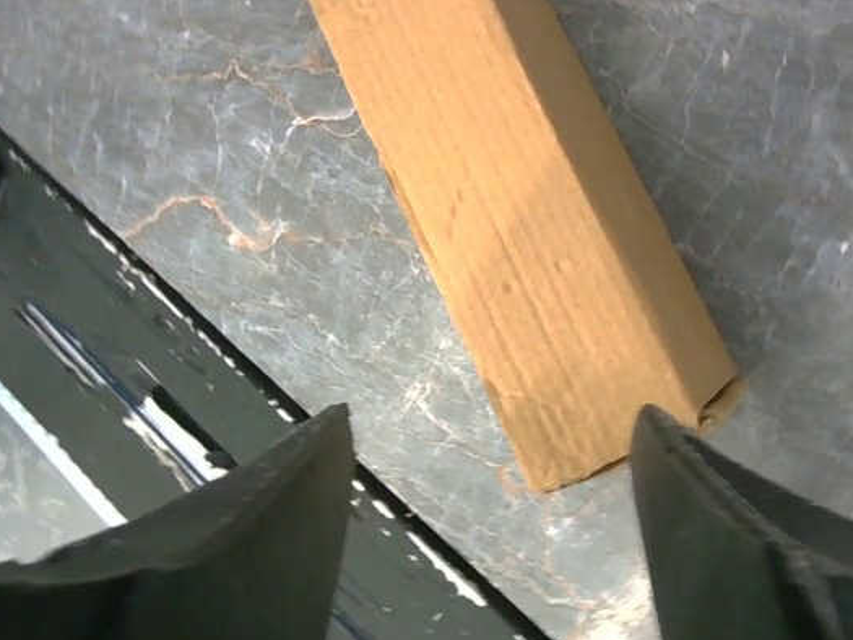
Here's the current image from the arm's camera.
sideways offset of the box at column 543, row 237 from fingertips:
1.3 centimeters right
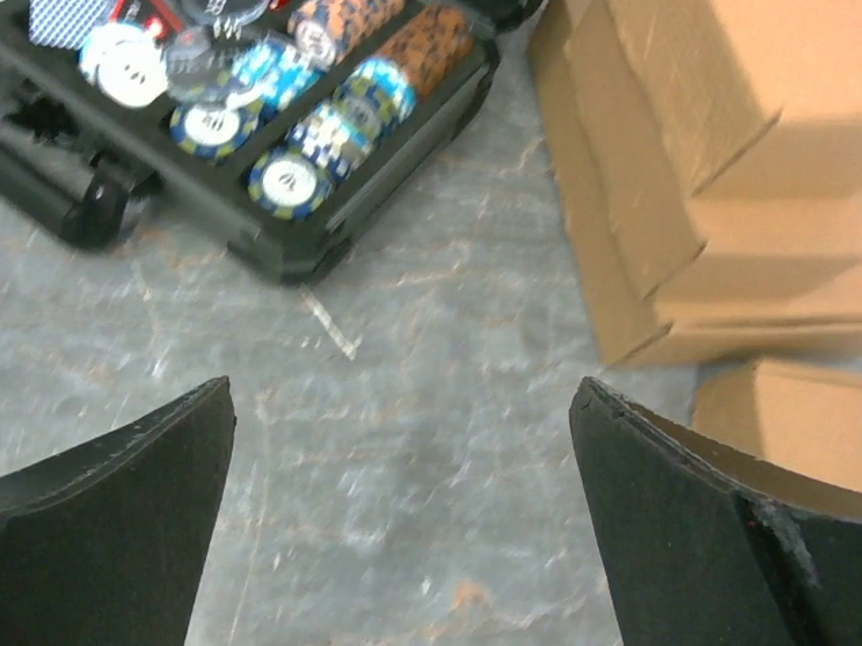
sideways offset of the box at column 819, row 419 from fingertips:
21.2 centimeters right
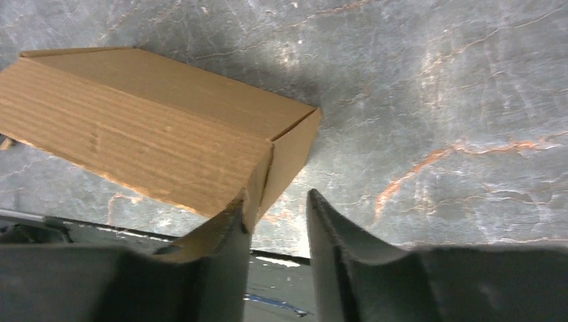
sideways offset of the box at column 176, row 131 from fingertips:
5.6 centimeters left
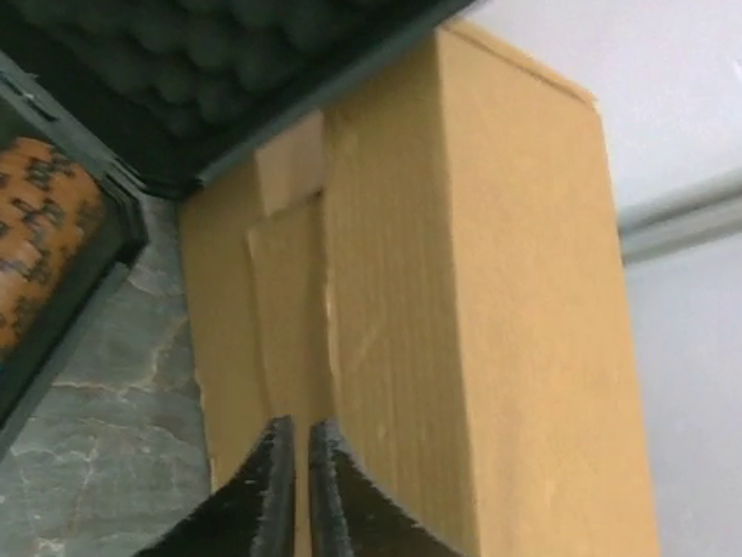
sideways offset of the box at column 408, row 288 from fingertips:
3.3 centimeters right
